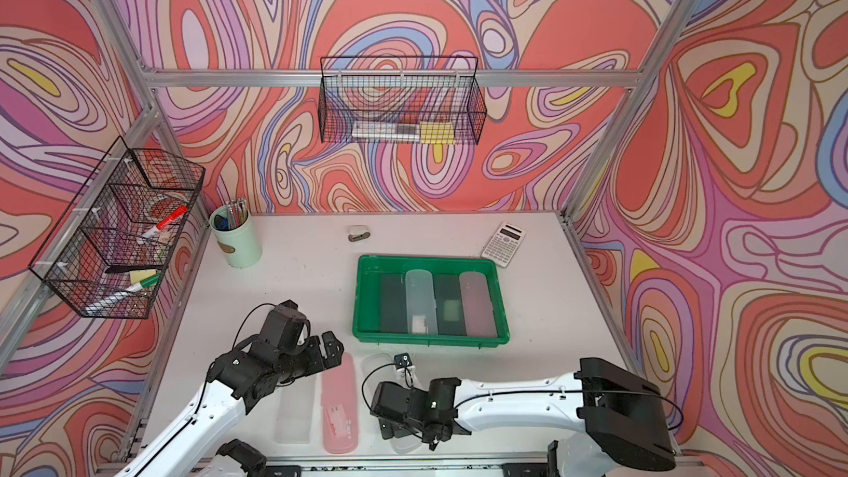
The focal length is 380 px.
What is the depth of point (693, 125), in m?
0.788
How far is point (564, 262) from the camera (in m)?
1.116
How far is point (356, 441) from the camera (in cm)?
80.4
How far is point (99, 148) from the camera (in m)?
0.782
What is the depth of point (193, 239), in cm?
120.3
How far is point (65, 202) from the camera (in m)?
0.681
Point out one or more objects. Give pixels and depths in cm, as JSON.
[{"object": "green plastic storage tray", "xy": [413, 300], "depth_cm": 102.2}, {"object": "grey-pink translucent pencil case", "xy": [481, 321], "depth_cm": 96.6}, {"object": "frosted white pencil case", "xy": [421, 300], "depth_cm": 101.5}, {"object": "dark green translucent pencil case", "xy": [447, 286], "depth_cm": 102.6}, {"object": "white scientific calculator", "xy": [501, 249], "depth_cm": 112.0}, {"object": "green pen cup", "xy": [232, 224], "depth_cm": 102.6}]
